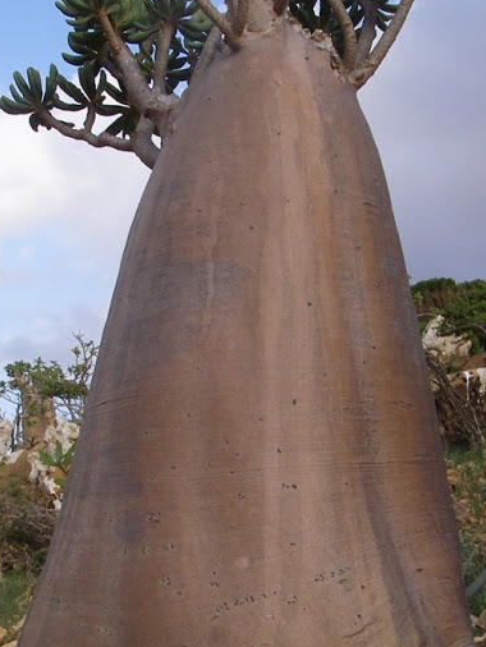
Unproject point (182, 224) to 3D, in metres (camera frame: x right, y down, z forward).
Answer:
(-0.14, -0.23, 2.35)

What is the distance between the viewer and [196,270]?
7.45 ft

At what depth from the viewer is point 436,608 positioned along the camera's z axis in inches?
85.0

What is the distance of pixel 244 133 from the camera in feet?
8.01

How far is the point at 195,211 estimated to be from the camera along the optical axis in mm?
2356

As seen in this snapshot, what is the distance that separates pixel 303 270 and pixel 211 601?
0.75 m

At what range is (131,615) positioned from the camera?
78.6 inches

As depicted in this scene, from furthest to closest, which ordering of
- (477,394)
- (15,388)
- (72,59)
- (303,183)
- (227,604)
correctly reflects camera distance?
(15,388) > (477,394) > (72,59) > (303,183) > (227,604)

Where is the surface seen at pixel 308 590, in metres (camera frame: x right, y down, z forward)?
(0.13, 0.52, 1.98)

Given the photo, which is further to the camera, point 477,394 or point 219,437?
point 477,394

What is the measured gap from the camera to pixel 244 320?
2193mm

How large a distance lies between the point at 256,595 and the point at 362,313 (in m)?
0.70

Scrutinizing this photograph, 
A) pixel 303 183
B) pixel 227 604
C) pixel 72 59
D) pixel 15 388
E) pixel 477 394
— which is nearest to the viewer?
pixel 227 604

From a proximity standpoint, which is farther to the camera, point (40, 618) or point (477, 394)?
point (477, 394)

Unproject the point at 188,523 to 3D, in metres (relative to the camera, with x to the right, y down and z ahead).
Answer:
(-0.11, 0.40, 2.03)

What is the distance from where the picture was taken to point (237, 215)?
2.32m

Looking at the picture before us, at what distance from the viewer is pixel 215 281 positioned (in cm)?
224

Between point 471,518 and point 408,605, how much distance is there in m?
3.25

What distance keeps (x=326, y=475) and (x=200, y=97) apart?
106cm

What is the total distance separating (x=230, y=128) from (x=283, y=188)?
225mm

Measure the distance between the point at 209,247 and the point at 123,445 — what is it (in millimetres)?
483

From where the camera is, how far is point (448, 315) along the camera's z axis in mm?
13311

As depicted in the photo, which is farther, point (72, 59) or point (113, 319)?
point (72, 59)
